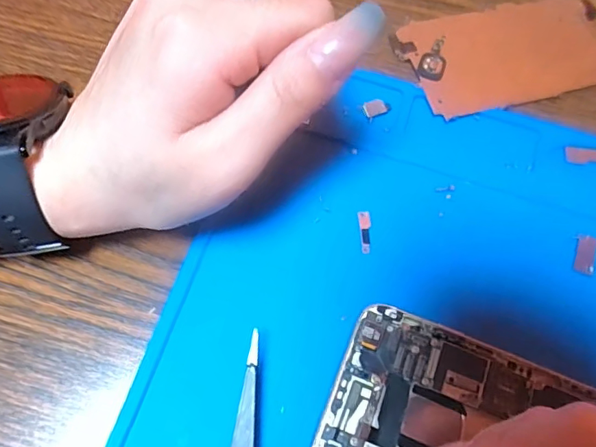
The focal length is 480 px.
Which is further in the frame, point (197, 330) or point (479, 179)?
point (479, 179)

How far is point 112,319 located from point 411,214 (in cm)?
12.7

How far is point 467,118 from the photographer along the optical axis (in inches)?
8.77

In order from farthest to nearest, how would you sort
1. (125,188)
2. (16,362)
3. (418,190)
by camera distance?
(418,190), (16,362), (125,188)

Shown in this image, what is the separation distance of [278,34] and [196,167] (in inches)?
1.75

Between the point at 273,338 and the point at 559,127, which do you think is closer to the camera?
the point at 273,338

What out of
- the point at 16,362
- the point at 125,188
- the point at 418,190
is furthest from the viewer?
the point at 418,190

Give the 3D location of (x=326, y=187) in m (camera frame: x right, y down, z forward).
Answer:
(0.012, -0.015, 0.207)

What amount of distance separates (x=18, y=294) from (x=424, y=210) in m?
0.17

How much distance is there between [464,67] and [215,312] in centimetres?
16.5

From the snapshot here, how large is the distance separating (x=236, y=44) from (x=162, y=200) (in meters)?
0.05

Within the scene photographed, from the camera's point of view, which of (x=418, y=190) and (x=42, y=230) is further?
(x=418, y=190)

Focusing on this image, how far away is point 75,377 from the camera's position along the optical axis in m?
0.18

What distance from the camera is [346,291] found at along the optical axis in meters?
0.19

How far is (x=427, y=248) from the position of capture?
0.654 feet

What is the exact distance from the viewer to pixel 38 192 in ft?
0.52

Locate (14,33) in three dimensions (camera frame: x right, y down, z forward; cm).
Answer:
(-13.8, -9.3, 23.5)

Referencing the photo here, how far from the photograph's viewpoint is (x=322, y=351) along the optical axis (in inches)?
7.16

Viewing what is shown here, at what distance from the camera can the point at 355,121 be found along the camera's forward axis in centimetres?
22.0

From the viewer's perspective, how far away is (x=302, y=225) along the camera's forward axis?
200 mm

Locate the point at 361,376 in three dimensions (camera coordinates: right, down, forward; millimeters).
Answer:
(23, 56, 177)

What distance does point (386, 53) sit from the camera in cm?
23.7

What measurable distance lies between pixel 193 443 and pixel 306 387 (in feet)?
0.15
